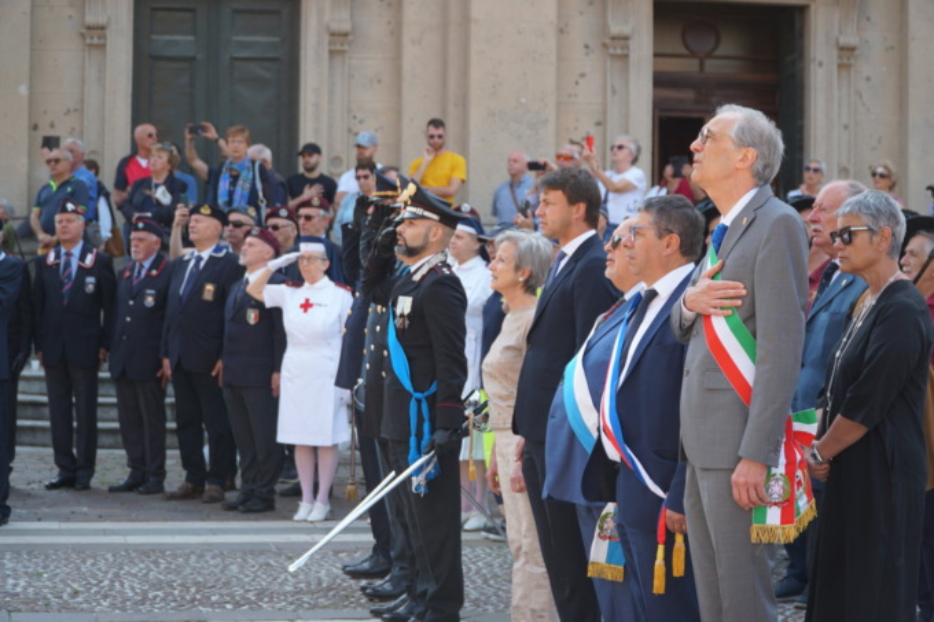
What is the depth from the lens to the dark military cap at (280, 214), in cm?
1470.0
